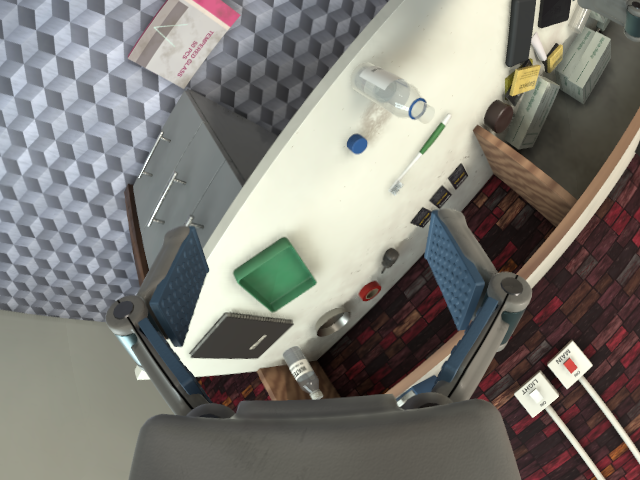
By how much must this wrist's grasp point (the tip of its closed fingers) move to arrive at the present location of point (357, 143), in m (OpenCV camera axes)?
(0.057, -0.139, 0.325)

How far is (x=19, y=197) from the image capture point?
823 millimetres

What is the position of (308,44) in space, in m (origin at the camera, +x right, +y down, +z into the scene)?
(-0.043, -0.722, 1.072)

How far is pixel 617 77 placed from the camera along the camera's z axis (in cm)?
57.8

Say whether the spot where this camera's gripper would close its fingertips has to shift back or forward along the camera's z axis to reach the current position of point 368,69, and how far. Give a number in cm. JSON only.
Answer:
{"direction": "forward", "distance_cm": 23.3}

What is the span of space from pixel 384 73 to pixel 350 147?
5.23 inches

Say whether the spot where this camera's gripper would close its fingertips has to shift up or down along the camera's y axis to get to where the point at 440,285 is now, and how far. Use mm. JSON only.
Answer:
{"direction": "down", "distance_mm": 18}

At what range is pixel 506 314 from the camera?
0.088 meters

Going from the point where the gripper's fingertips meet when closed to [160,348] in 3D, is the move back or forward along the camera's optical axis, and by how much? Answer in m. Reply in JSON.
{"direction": "back", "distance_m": 0.056}

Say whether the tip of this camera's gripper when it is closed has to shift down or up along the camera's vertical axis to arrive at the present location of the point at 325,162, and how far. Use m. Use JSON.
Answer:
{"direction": "up", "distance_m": 0.114}

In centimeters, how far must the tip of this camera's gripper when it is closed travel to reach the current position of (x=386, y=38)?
36.6

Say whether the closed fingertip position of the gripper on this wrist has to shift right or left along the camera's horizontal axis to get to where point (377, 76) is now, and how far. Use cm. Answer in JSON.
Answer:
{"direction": "right", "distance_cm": 7.1}

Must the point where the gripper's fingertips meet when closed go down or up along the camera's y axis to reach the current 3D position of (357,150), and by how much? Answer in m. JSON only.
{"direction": "up", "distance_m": 0.132}

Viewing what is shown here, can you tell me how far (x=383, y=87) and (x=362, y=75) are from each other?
4.2cm

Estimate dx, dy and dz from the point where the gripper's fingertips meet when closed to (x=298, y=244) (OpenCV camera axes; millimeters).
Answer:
(-36, 8, 443)

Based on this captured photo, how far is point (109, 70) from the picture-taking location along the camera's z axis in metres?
0.773

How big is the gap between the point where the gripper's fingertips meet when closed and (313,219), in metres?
0.419

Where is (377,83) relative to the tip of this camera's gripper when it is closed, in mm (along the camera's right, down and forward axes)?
(70, -184, 219)

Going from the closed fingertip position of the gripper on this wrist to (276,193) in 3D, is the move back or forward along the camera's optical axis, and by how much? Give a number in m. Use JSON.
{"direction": "forward", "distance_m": 0.334}
